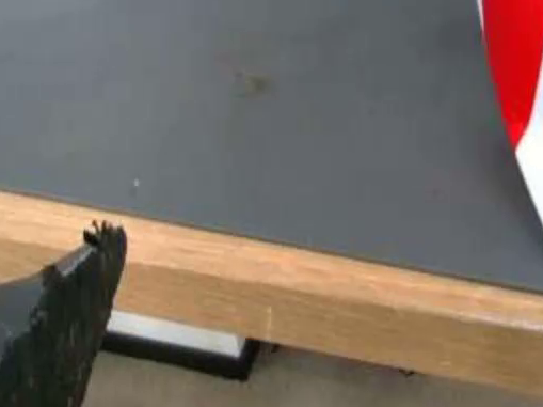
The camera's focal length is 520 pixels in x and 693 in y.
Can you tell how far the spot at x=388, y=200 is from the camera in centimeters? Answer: 23.8
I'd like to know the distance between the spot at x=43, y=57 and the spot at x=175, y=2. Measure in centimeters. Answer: 13.1
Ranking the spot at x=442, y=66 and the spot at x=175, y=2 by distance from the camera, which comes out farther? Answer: spot at x=175, y=2
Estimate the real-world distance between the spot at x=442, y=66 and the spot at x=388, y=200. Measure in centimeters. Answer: 15.0
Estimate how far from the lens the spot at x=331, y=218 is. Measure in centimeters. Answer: 23.0
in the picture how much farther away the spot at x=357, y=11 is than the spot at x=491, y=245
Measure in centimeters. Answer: 25.1
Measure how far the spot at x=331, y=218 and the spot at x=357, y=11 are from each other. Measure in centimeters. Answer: 26.5
